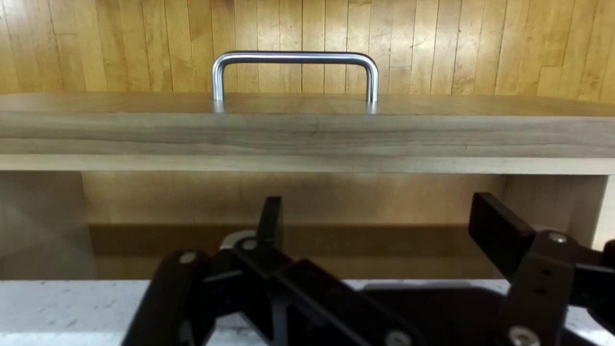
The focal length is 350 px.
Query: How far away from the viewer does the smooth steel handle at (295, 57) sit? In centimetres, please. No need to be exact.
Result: about 22 cm
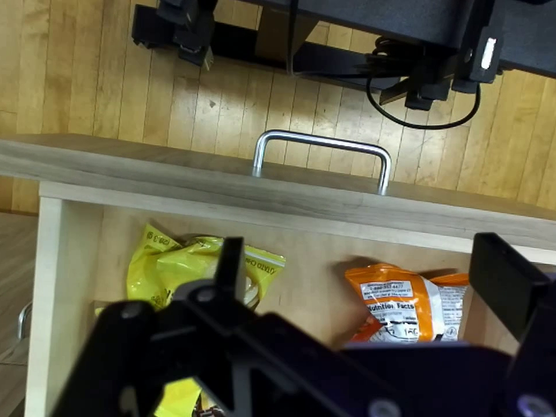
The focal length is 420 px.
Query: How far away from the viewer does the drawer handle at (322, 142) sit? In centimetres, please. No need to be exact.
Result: about 33 cm
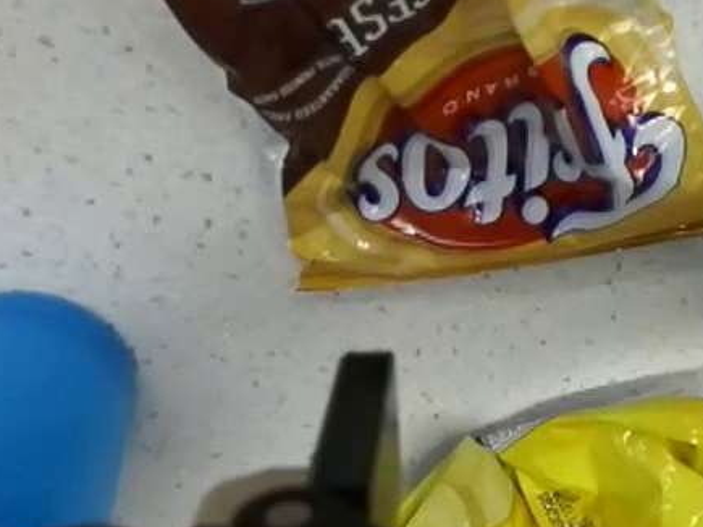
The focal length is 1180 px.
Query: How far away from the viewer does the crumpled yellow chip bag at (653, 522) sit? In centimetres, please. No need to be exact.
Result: about 33 cm
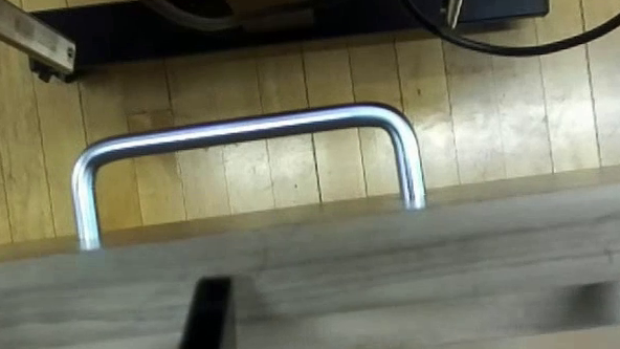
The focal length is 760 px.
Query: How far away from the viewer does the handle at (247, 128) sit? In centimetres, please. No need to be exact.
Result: about 23 cm
